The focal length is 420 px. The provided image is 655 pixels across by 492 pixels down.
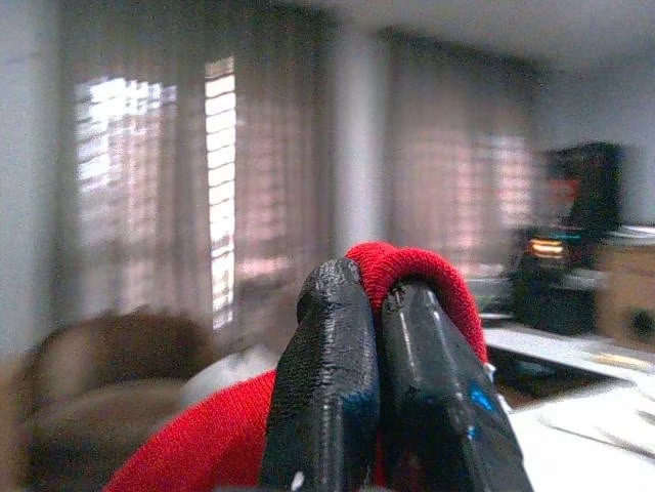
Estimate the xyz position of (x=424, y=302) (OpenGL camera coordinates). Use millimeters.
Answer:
(17, -10, -74)

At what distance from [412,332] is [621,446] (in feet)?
2.76

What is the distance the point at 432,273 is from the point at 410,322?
19 millimetres

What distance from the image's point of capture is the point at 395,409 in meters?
0.06

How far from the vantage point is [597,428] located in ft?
2.39

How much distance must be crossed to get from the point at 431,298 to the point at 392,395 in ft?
0.07

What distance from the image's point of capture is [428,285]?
82 millimetres

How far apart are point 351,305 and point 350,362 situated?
0.01 meters

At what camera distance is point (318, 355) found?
62 millimetres

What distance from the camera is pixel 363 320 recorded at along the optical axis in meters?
0.07

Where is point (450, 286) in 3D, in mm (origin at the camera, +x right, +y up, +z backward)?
(25, -8, -85)

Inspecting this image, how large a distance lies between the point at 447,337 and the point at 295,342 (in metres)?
0.03

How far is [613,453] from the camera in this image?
655 millimetres

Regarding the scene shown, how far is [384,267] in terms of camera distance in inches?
3.29

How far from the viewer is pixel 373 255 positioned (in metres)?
0.09

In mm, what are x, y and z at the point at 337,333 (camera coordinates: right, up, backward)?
(1, -13, -65)

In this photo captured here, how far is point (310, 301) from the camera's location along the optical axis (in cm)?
7.6
